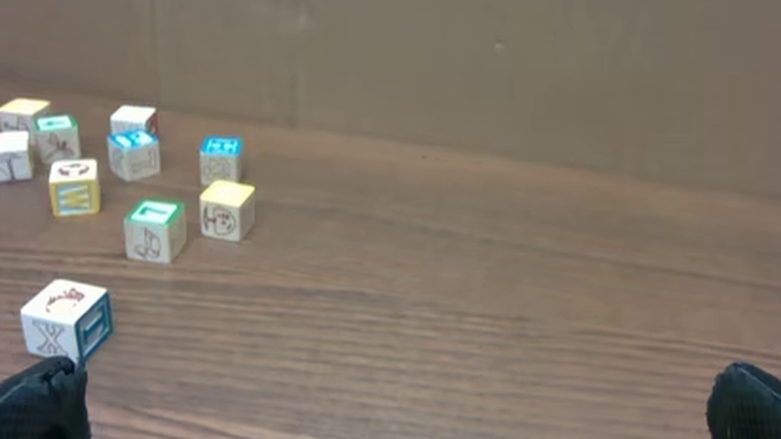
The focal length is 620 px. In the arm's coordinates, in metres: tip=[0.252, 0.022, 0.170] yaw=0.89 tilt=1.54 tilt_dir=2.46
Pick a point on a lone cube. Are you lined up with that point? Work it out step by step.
Lone cube: pixel (67, 324)
Spot straight below the gripper: below the picture
Offset right in the picture ≈ -0.162 m
Offset up in the picture ≈ 0.173 m
Picture right, in the arm's axes = (cos(yaw), sin(yaw)) = (cos(0.89), sin(0.89)) = (0.629, 0.777)
Picture up, in the arm's axes = (-sin(yaw), cos(yaw)) = (-0.777, 0.629)
Move = offset right × picture right + offset up × picture up = -0.162 × (0.629, 0.777) + 0.173 × (-0.777, 0.629) = (-0.236, -0.017) m
New position = tip + move = (0.252, 0.022) + (-0.236, -0.017) = (0.016, 0.005) m
Distance to move = √((-0.236)² + (-0.017)²) = 0.237 m
Lined up (within 0.02 m)? 0.237 ≥ 0.02, so no
